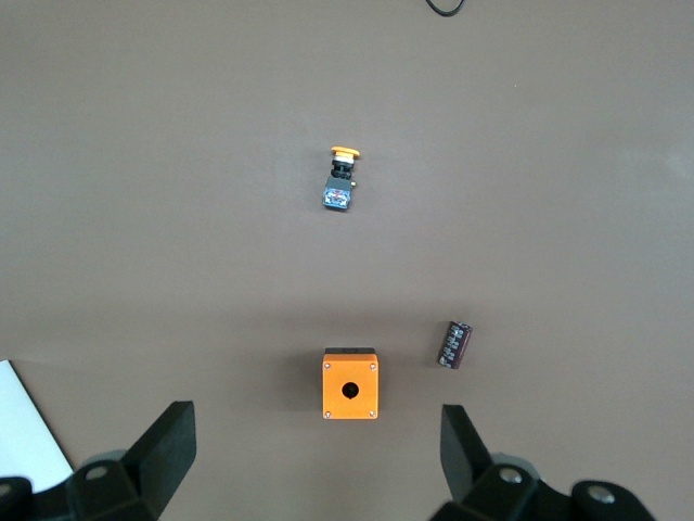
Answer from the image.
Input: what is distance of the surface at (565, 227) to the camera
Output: Approx. 59.3 centimetres.
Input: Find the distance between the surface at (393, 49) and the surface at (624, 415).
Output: Approx. 62.6 centimetres.
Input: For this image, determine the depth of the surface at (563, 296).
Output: Approx. 60.1 centimetres.
